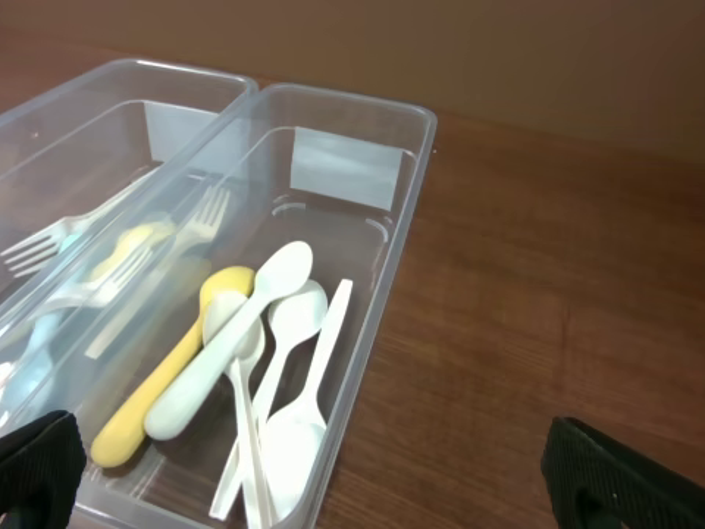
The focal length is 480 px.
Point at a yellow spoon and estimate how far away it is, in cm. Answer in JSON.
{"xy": [119, 438], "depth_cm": 23.8}
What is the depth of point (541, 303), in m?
0.34
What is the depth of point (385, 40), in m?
0.56
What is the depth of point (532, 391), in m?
0.29
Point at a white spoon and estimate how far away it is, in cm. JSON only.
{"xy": [282, 274], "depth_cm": 31.7}
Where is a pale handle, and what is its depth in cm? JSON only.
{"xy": [172, 412], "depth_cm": 24.3}
